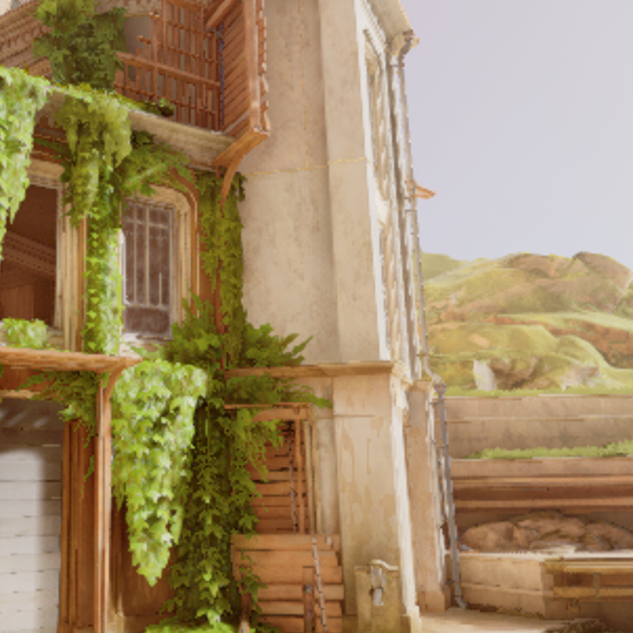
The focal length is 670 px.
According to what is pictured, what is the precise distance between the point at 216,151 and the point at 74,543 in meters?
7.68

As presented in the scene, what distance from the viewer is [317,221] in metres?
13.0

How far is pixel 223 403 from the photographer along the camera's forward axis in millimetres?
11644

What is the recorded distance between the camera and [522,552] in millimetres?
14614

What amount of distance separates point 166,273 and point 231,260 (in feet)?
21.3

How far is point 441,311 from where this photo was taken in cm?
2949

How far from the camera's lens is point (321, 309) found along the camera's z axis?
1255cm

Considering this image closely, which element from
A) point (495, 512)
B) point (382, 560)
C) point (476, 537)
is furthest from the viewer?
point (495, 512)

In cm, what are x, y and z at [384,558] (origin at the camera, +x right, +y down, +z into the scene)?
(104, 400, 1123)

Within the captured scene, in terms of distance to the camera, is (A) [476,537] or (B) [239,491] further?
(A) [476,537]

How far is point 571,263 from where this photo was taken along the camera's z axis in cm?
3155

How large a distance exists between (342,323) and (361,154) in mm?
3263

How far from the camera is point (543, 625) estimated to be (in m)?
12.2

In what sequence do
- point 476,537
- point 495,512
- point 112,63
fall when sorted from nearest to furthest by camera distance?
point 112,63 < point 476,537 < point 495,512

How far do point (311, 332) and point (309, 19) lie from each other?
6390 millimetres

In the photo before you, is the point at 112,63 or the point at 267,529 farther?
the point at 112,63

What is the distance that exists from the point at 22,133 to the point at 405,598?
31.9 ft

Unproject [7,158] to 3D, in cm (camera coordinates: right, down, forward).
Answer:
(-487, -250, 998)

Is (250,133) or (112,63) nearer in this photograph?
(250,133)

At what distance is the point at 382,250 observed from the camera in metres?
14.9

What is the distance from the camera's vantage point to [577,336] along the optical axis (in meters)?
27.0

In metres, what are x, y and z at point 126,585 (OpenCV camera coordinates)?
(-3.15, 4.47, 10.48)

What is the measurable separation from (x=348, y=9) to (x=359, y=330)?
21.0ft
